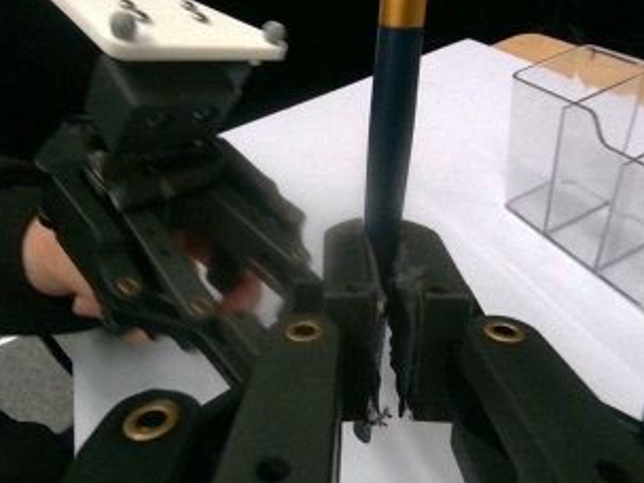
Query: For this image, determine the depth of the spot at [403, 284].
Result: Close to 86 millimeters.
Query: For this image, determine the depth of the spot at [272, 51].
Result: Close to 167 millimeters.
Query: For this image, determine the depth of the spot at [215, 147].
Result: Close to 200 millimeters.
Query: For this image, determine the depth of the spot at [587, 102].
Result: Close to 245 millimeters.
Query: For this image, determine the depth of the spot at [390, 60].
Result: Close to 82 millimeters.
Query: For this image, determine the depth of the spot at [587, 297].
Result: Close to 265 millimeters.
